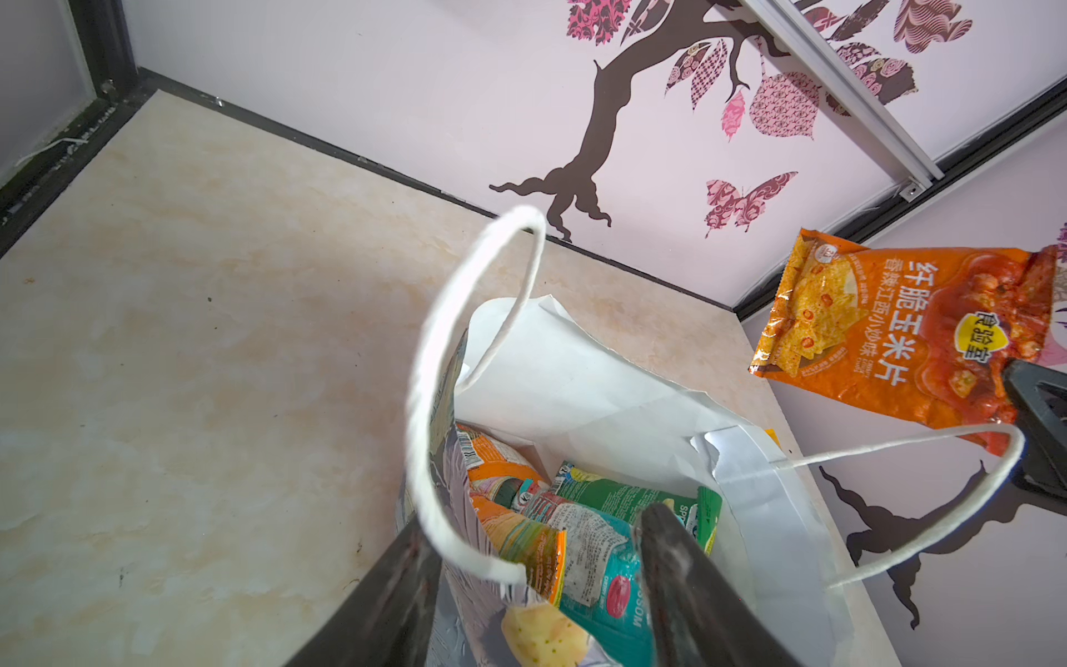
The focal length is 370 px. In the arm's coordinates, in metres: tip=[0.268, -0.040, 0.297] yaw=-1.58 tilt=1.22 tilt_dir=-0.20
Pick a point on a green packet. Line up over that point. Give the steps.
Green packet: pixel (620, 498)
Going straight down, the gripper lands at: (358, 621)
Error right in the picture ≈ 0.148 m
Error up in the picture ≈ 0.064 m
Picture right, in the arm's axes = (cos(yaw), sin(yaw)) = (cos(-1.58), sin(-1.58)) = (-0.009, -1.000)
Picture up, in the arm's axes = (-sin(yaw), cos(yaw)) = (1.000, -0.009)
Move = error right × picture right + error up × picture up = 0.148 × (-0.009, -1.000) + 0.064 × (1.000, -0.009) = (0.063, -0.149) m
New position = tip + move = (0.268, -0.040) + (0.063, -0.149) = (0.331, -0.189) m
Length of the move = √(0.063² + (-0.149)²) = 0.162 m
Lined up already (within 0.02 m)? 0.162 ≥ 0.02, so no
